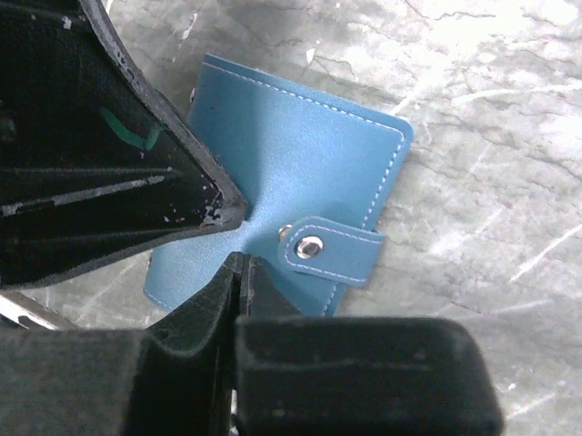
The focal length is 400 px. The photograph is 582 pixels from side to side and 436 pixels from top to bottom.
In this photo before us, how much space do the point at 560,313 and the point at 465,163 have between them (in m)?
0.069

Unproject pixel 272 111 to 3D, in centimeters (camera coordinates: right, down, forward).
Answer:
(-0.7, -3.7, 13.5)

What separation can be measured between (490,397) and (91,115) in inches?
3.64

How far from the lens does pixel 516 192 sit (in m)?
0.148

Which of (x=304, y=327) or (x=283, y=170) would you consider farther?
(x=283, y=170)

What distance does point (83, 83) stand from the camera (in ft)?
0.274

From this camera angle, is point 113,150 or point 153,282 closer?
point 113,150

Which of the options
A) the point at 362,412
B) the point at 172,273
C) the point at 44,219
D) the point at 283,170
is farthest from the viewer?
the point at 172,273

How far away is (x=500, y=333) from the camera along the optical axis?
0.162 meters

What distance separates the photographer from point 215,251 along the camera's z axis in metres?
0.153

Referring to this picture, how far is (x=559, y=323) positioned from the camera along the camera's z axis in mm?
157

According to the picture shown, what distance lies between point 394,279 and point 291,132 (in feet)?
0.241

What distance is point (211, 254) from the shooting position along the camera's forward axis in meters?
0.154

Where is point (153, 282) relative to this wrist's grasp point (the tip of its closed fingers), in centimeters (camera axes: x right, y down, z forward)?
(-4.2, 1.0, 1.6)

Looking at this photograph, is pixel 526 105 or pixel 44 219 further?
pixel 526 105

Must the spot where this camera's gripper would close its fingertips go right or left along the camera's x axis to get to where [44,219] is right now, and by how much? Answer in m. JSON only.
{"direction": "left", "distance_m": 0.046}

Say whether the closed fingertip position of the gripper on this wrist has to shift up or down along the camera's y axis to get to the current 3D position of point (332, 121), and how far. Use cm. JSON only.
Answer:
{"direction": "up", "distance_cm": 5.0}

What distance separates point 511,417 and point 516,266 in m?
0.067

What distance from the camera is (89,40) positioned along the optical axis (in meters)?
0.078

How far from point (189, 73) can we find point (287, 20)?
0.043m

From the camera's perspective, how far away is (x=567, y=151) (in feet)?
0.466

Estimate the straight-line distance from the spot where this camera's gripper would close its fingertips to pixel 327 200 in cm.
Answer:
3.9

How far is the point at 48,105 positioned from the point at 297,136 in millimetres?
77

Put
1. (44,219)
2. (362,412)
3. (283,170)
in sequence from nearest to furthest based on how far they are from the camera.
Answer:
(362,412), (44,219), (283,170)

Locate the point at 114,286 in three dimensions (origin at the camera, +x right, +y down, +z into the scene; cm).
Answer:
(-8.6, 3.3, 18.5)

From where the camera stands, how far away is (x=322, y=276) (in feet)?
0.479

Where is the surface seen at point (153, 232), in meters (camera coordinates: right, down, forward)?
(-0.042, 0.005, 0.118)
